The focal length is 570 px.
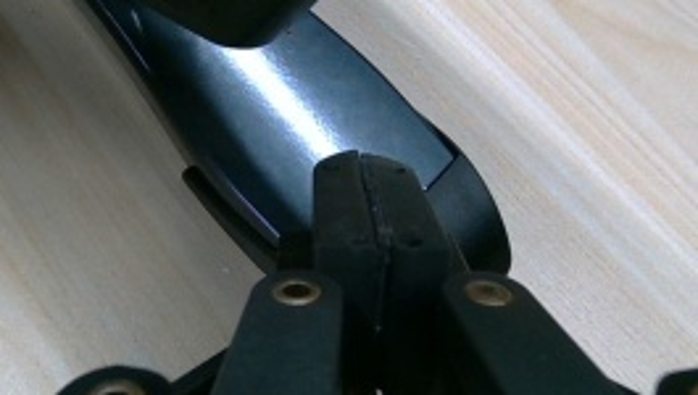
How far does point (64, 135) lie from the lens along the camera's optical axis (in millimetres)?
129

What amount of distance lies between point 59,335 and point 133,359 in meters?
0.016

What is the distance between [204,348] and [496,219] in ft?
0.206

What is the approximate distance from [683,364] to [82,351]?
0.422ft

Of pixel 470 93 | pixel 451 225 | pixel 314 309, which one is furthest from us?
pixel 470 93

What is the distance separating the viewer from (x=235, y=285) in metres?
0.122

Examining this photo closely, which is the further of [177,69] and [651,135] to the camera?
[651,135]

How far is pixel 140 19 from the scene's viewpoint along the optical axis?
0.426 ft

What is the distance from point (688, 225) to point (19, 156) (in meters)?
0.163

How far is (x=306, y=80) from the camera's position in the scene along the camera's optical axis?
0.423 ft

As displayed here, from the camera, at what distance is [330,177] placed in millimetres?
94

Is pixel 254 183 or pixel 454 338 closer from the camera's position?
pixel 454 338

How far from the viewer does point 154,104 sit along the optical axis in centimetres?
13.3

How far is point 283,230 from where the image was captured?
9.6cm

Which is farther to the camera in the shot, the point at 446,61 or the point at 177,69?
the point at 446,61

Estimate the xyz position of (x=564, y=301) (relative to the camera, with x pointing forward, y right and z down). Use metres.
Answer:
(0.135, 0.049, 0.023)

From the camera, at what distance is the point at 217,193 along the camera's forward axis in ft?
0.406

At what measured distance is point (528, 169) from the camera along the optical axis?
14.8 cm

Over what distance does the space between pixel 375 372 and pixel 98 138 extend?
0.294 ft

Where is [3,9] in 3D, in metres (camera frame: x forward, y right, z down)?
(0.140, -0.090, -0.049)

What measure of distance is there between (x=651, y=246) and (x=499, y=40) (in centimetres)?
6.7

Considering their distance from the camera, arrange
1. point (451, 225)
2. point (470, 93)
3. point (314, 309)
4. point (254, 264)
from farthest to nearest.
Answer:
1. point (470, 93)
2. point (254, 264)
3. point (451, 225)
4. point (314, 309)

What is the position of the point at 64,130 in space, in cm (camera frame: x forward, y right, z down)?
(12.9, -6.7, -1.6)
